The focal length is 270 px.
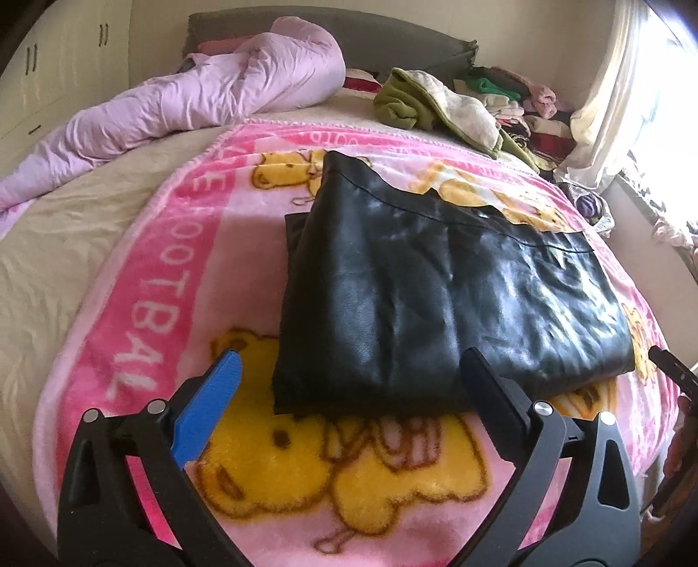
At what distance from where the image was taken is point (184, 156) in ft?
1.470

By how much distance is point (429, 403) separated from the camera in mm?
154

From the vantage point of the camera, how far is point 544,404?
63mm

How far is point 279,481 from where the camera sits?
0.125 m

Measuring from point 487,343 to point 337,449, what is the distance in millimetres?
131

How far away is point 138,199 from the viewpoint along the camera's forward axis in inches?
12.59

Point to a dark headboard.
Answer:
[392, 39]

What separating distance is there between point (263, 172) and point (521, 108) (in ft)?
5.777

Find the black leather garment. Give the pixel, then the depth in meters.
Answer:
(445, 301), 0.203 meters

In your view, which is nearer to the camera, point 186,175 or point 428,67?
point 186,175

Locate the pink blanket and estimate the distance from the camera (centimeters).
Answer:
[144,305], 19.4 centimeters

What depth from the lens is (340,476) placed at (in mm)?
134

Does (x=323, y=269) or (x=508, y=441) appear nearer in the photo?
(x=508, y=441)

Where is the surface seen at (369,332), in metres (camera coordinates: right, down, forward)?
(0.013, 0.034, 0.166)

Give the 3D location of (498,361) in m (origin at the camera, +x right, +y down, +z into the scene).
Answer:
(0.109, 0.061, 0.167)

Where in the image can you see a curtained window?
[619,74]

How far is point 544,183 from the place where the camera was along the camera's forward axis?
70.4 cm

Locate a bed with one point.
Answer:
(65,244)

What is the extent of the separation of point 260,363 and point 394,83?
0.981 metres

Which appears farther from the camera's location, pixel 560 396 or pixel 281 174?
pixel 281 174

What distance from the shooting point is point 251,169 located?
0.365 metres

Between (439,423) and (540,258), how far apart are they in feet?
0.821
